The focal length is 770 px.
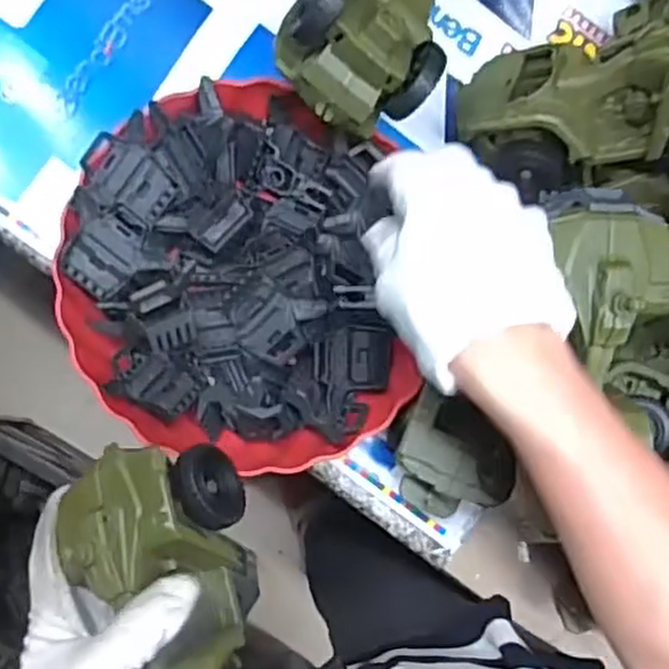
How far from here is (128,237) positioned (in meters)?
0.497

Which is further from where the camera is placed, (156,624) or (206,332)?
(206,332)

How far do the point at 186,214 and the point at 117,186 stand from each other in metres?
0.049

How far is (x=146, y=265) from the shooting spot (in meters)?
0.500

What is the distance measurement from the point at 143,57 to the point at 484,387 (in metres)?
0.357

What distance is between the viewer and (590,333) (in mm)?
414

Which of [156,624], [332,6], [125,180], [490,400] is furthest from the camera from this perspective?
[125,180]

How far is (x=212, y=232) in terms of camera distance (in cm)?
50.5

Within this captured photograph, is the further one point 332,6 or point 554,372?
point 332,6

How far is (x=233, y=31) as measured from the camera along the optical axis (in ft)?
1.870

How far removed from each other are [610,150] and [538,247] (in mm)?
142

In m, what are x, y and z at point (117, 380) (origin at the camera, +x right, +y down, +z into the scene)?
(-0.139, 0.031, 0.483)

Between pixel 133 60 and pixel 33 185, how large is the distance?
11.0cm

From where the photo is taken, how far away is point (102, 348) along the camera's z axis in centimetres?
49.6

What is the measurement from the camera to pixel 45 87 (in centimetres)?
55.5

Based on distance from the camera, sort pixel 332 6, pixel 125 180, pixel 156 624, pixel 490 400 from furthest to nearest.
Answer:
pixel 125 180 → pixel 332 6 → pixel 490 400 → pixel 156 624

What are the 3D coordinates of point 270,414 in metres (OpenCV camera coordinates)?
(-0.042, 0.053, 0.484)

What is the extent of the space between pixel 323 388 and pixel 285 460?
2.21 inches

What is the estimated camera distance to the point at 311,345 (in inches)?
19.88

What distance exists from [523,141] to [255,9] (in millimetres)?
207

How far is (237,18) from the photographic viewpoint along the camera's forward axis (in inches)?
22.50

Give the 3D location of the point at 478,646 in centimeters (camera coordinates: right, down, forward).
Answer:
(9.1, 19.8, 46.4)
